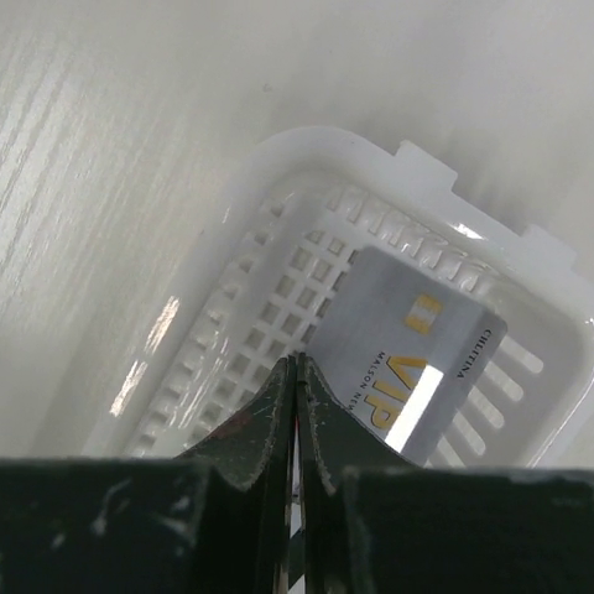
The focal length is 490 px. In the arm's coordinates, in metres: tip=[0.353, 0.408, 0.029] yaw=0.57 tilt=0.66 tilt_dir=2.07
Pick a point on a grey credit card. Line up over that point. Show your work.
Grey credit card: at (404, 343)
Going straight down, the gripper lands at: (296, 358)
Offset right in the image ≈ 0.032 m
Offset up in the image ≈ 0.008 m
Image right, in the arm's axes = (cos(yaw), sin(yaw)) = (cos(0.57), sin(0.57)) = (0.842, 0.540)
Image up, in the arm's axes = (-sin(yaw), cos(yaw)) = (-0.540, 0.842)
Move = offset right × image right + offset up × image up = 0.032 × (0.842, 0.540) + 0.008 × (-0.540, 0.842) = (0.023, 0.024) m
New position = tip + move = (0.353, 0.408) + (0.023, 0.024) = (0.376, 0.432) m
Distance to move = √(0.023² + 0.024²) = 0.033 m
Already lined up (within 0.02 m)? 0.033 ≥ 0.02, so no
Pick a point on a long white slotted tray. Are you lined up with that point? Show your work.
Long white slotted tray: at (318, 194)
Going straight down, the gripper lands at: (296, 358)
Offset right in the image ≈ 0.005 m
Offset up in the image ≈ 0.051 m
Image right, in the arm's axes = (cos(yaw), sin(yaw)) = (cos(0.57), sin(0.57)) = (0.842, 0.540)
Image up, in the arm's axes = (-sin(yaw), cos(yaw)) = (-0.540, 0.842)
Move = offset right × image right + offset up × image up = 0.005 × (0.842, 0.540) + 0.051 × (-0.540, 0.842) = (-0.023, 0.046) m
New position = tip + move = (0.353, 0.408) + (-0.023, 0.046) = (0.330, 0.454) m
Distance to move = √((-0.023)² + 0.046²) = 0.051 m
Lined up (within 0.02 m)? 0.051 ≥ 0.02, so no
